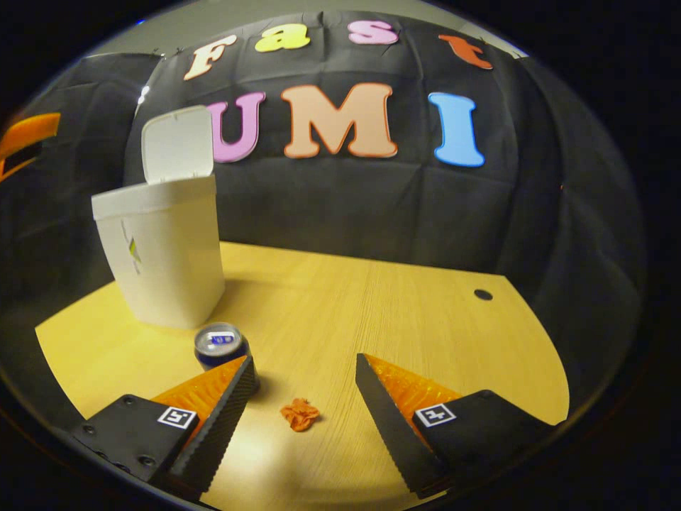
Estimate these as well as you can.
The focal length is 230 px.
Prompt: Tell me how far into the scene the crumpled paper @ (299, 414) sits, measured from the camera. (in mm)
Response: roughly 191 mm

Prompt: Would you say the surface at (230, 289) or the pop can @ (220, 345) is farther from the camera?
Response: the surface at (230, 289)

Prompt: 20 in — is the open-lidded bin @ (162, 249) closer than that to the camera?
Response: yes

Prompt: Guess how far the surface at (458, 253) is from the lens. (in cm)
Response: roughly 66.1 cm

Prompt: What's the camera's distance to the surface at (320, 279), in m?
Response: roughly 0.532 m

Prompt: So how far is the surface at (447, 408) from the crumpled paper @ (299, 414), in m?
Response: roughly 0.192 m

